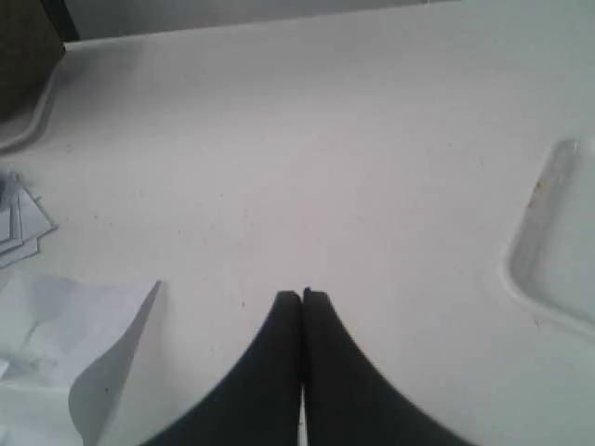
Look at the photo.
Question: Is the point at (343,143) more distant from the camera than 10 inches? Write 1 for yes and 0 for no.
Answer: 1

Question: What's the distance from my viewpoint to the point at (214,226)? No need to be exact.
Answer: 0.36 metres.

